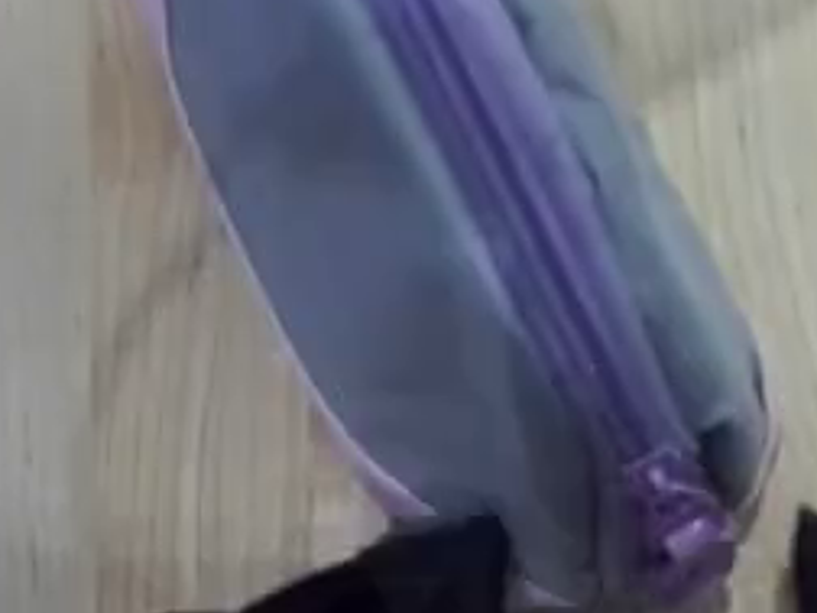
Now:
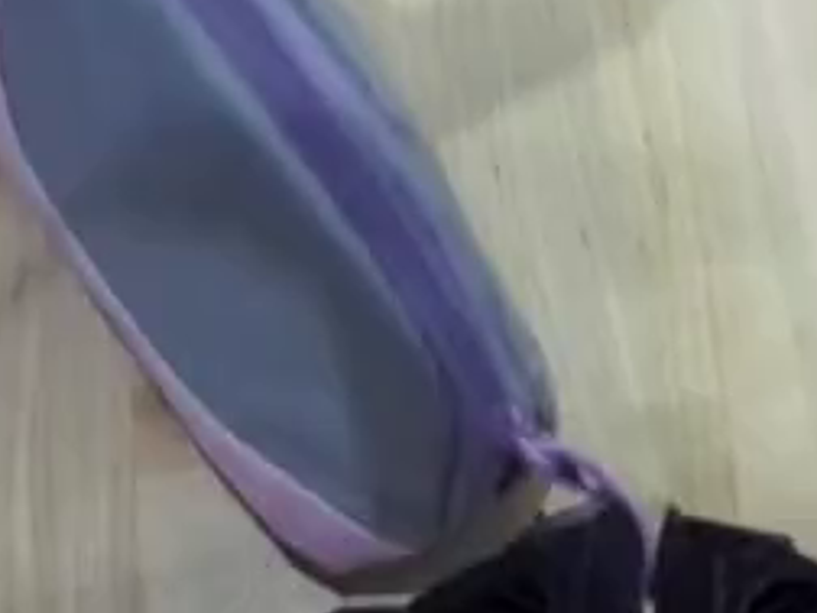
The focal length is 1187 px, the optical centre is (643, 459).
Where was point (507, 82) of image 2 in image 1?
[759, 23]
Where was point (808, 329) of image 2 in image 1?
out of view
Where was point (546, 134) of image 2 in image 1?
[805, 86]
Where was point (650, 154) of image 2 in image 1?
out of view
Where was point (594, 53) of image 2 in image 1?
out of view
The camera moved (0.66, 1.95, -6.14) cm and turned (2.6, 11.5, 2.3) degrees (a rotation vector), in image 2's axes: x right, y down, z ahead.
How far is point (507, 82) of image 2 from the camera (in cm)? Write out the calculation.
In image 1: (759, 23)
Lens distortion: small
With the camera's turn undone = (759, 23) rotated by (-2.6, -11.5, -2.3) degrees = (504, 83)
Parallax in x = 504 - 507 = -3 px, too small to triangulate
Estimated depth ≈ 34.9 cm
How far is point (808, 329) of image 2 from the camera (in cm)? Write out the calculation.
In image 1: out of view, so can't triangulate
Estimated depth ≈ 35.2 cm
